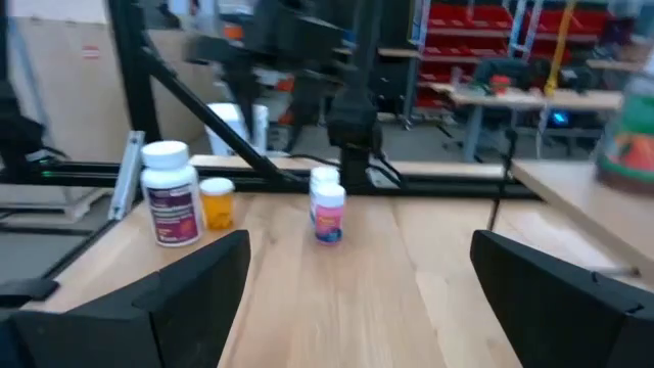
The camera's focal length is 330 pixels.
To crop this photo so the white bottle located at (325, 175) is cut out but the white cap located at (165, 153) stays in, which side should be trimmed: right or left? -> Right.
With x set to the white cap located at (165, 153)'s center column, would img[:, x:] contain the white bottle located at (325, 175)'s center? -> Yes.
